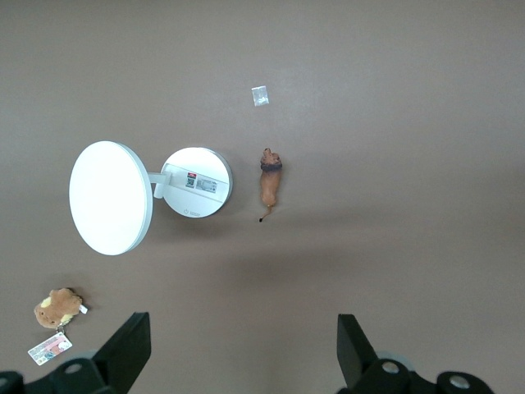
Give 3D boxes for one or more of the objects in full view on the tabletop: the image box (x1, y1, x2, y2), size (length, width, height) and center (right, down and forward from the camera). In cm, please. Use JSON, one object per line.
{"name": "white round lamp", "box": [69, 141, 233, 255], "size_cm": [14.1, 11.2, 25.6], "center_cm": [-13.0, -1.1, 43.2]}
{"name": "brown animal figurine", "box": [259, 148, 282, 222], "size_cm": [12.5, 3.3, 6.6], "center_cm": [1.4, -1.5, 51.8]}

